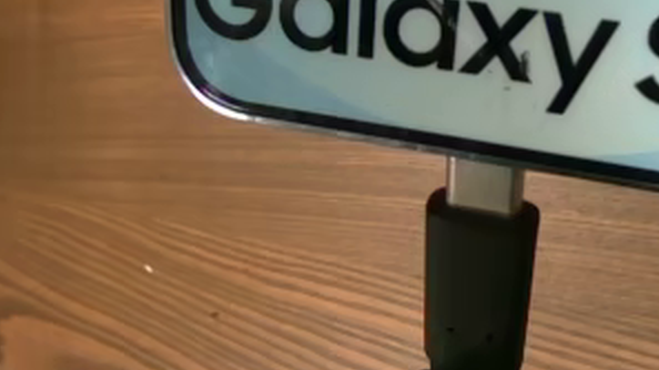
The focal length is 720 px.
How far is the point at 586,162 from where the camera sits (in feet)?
0.212

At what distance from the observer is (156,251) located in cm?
48.1

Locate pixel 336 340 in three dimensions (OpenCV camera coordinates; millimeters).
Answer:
(5, 79, 378)

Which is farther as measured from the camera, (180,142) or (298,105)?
(180,142)

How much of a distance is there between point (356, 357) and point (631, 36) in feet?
1.071

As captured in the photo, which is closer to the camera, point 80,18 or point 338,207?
point 338,207

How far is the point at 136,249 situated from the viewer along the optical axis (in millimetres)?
496

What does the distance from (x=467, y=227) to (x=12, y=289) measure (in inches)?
23.42

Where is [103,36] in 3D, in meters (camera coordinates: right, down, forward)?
(-0.149, -0.101, 0.518)

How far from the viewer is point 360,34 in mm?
69

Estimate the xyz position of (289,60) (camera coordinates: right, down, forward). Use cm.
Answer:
(-0.4, -1.2, 7.3)

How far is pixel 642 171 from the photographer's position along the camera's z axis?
63 millimetres

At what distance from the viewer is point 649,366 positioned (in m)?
0.264

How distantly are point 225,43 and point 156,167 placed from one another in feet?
1.363

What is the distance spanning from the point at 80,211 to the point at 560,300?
1.198ft

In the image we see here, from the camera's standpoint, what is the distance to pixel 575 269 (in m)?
0.284

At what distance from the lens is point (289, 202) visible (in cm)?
39.8

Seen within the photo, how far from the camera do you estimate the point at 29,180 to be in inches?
23.18

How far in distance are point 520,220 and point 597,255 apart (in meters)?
0.217

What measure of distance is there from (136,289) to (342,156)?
197mm

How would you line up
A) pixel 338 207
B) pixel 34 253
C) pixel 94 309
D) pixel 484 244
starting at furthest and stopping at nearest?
pixel 34 253, pixel 94 309, pixel 338 207, pixel 484 244

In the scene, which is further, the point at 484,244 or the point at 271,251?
the point at 271,251

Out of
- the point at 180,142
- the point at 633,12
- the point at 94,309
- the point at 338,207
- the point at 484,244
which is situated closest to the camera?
the point at 633,12
